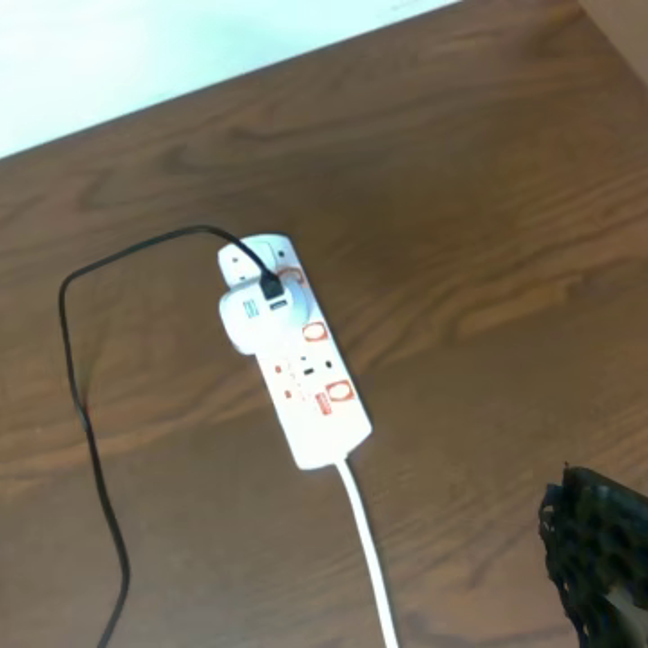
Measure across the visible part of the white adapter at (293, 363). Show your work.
Actual span: about 18.7 cm
Endpoints: (246, 257), (336, 461)
Span in the image = sqrt((336 - 246)^2 + (461 - 257)^2) = 223 px
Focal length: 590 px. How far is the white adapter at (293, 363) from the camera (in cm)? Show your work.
Depth = focal length * actual span / span in the image = 590 * 18.7 / 223 = 49.5 cm
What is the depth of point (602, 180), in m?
0.526
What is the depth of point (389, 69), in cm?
60.3
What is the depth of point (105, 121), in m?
0.624
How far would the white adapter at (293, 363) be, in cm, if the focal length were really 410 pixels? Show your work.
Depth = focal length * actual span / span in the image = 410 * 18.7 / 223 = 34.4 cm
